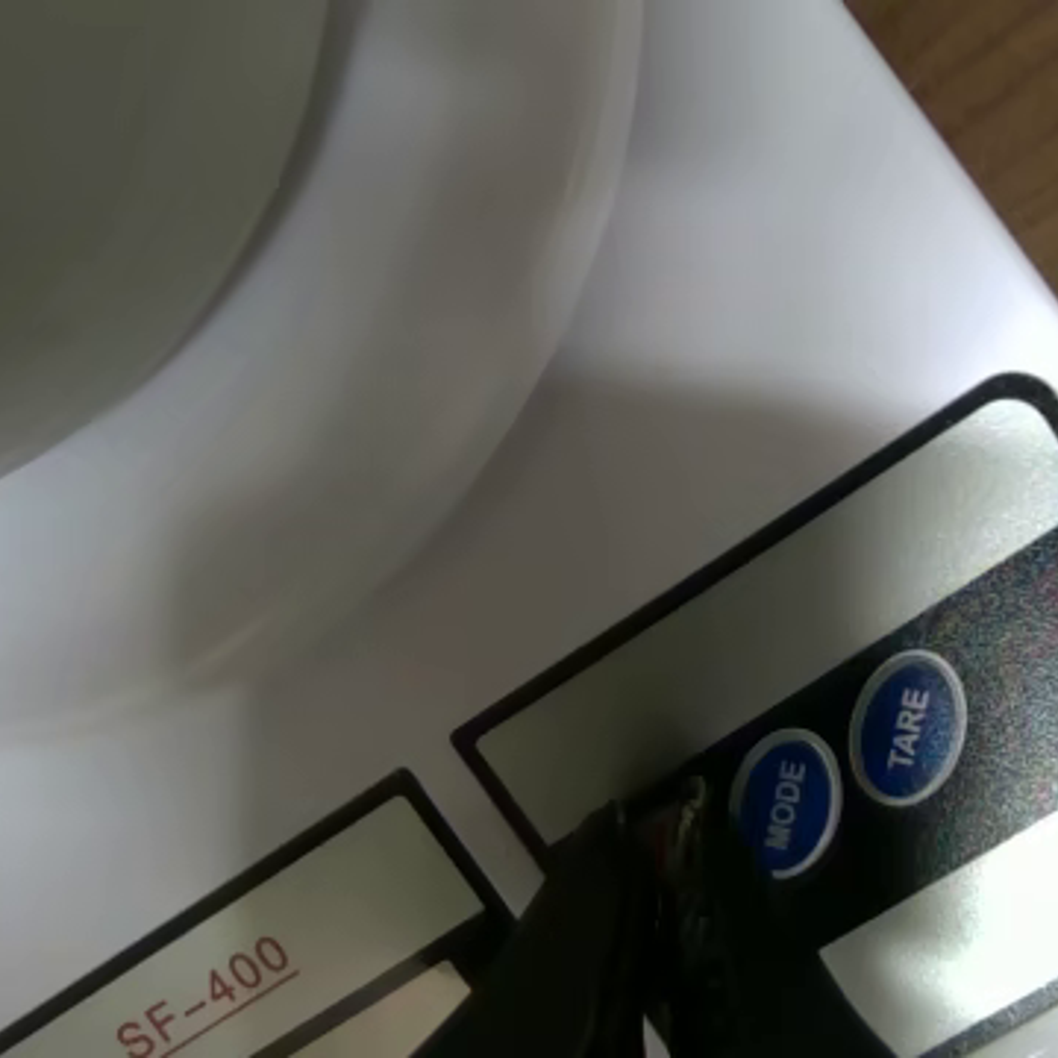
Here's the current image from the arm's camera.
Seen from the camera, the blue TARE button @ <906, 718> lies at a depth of 9.3 centimeters.
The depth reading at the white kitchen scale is 9.2 centimeters.
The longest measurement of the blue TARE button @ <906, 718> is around 1.5 centimeters.
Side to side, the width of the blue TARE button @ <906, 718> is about 1.1 centimeters.
